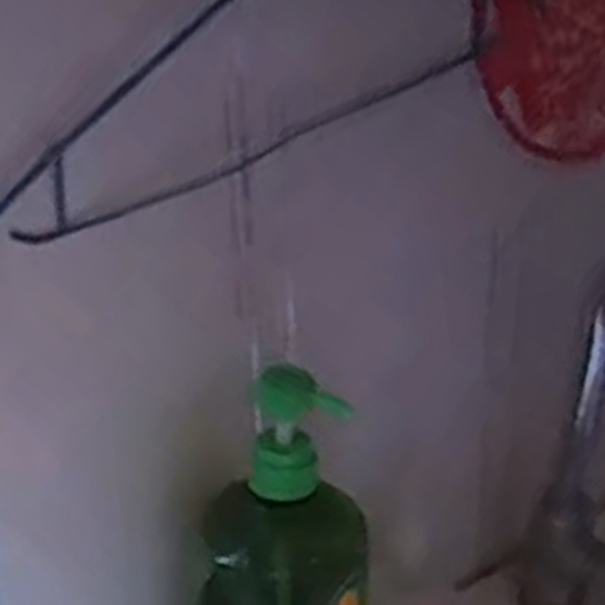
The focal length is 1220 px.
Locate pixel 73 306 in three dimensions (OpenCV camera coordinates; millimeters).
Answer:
(-163, 3, 871)

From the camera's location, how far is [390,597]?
0.758 meters

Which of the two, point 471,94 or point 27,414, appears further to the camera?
point 27,414

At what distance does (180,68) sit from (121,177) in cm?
6.8

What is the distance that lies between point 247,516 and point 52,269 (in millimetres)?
302

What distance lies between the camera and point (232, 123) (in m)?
0.637

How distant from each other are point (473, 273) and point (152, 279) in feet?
0.734

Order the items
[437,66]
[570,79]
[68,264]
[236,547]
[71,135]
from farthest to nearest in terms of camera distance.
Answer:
[68,264] → [570,79] → [437,66] → [236,547] → [71,135]

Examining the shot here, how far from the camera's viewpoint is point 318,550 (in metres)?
0.637

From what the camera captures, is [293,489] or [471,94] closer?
[293,489]

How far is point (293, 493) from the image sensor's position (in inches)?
23.99

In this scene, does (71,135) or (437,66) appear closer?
(71,135)

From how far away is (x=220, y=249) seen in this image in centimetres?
83.9

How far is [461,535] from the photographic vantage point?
35.09 inches

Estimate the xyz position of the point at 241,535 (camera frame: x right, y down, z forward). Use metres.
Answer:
(-0.032, 0.121, 0.632)

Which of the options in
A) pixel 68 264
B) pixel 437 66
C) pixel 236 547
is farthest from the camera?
pixel 68 264

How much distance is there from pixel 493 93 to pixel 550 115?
0.058 m

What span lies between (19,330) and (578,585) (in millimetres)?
433

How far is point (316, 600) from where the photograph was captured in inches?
25.29

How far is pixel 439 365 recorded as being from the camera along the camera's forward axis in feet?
2.797

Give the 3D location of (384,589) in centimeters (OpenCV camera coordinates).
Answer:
(5.1, 17.9, 75.4)

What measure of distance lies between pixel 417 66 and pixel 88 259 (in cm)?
28.5

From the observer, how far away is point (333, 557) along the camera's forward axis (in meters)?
0.639
